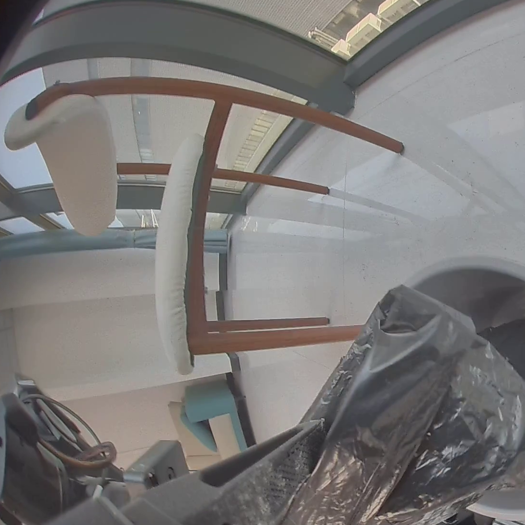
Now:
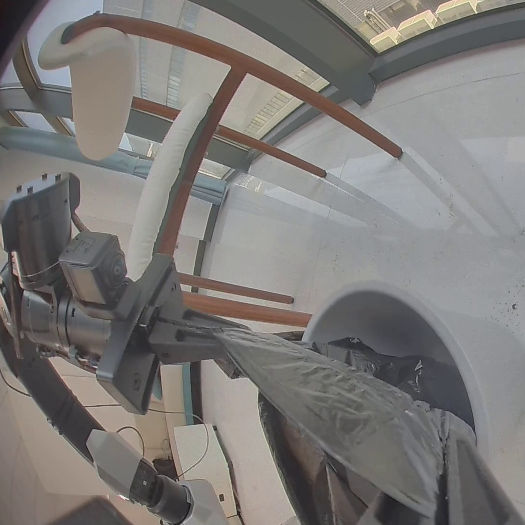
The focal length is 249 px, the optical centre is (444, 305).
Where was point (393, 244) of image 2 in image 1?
[422, 236]
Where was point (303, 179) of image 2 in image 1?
[305, 206]
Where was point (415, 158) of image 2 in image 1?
[417, 150]
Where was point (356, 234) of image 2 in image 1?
[378, 238]
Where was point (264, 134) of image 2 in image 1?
[255, 168]
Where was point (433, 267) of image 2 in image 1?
[470, 248]
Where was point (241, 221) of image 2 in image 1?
[253, 262]
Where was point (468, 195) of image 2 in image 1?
[486, 169]
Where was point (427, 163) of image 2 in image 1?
[434, 149]
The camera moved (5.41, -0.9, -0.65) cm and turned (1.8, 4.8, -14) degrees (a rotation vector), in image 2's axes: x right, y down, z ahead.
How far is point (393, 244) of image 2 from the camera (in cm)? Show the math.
Match in image 1: (422, 236)
Lens distortion: small
Without the rotation = (422, 236) rotated by (-1.8, -4.8, 14) degrees = (418, 238)
Shift in x = 418 - 393 = 25 px
Pixels from centre = 418 - 444 = -26 px
Depth = (focal length × move right - pixels from centre × move ahead) / shift = (249 × 5.41 - (-26) × (-0.65)) / 25 = (1347.09 - 16.9) / 25 = 1330.19 / 25 = 53.2 cm
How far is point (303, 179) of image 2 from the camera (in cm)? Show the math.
Match in image 1: (305, 206)
Lens distortion: too large to triangulate
Estimated depth ≈ 81.4 cm
